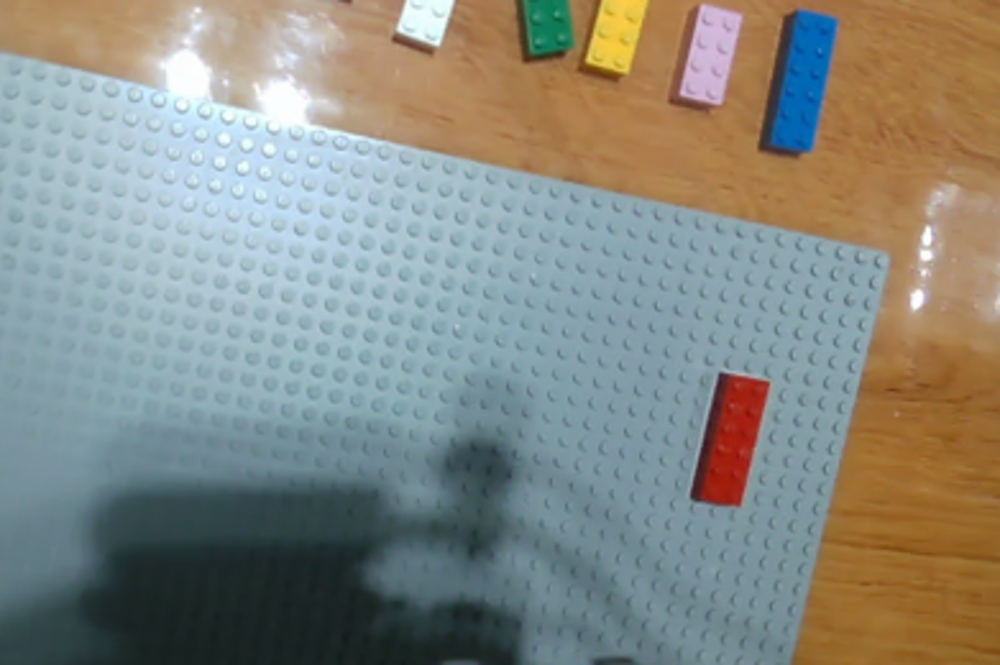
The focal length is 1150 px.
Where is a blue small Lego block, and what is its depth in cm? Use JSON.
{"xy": [801, 83], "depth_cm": 41.5}
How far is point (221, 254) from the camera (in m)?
0.405
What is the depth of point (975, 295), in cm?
44.5
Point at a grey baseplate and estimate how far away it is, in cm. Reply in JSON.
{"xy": [149, 341], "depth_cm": 40.5}
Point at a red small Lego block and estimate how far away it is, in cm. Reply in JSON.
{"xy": [727, 438], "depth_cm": 42.8}
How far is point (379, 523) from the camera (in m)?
0.423
